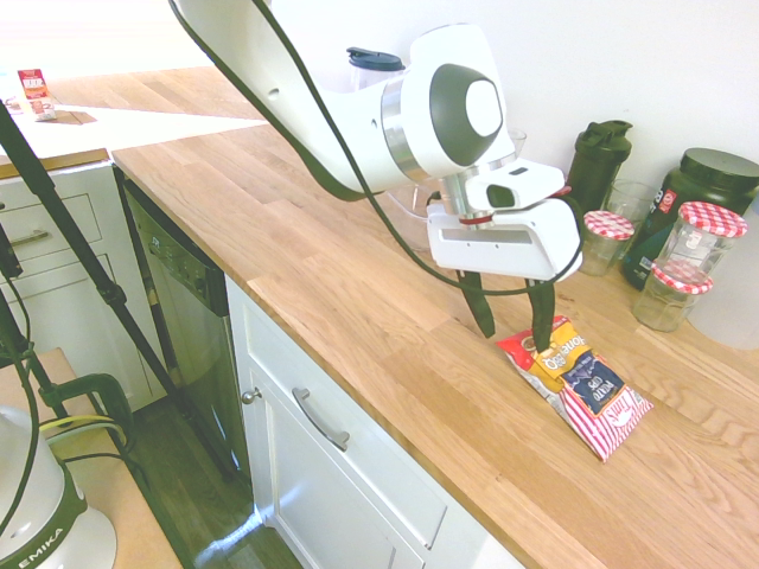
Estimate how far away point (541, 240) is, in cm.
43.3
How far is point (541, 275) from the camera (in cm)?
45.8
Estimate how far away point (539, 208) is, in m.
0.435
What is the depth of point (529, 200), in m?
0.423
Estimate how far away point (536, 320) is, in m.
0.500
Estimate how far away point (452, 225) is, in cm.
54.2
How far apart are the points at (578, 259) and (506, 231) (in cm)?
7.4
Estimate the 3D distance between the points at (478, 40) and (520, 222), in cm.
17.1
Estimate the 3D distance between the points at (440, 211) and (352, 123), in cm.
18.6
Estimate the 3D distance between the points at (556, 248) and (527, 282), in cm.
6.7
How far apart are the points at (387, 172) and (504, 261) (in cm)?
16.9
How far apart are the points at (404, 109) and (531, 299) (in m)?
0.243
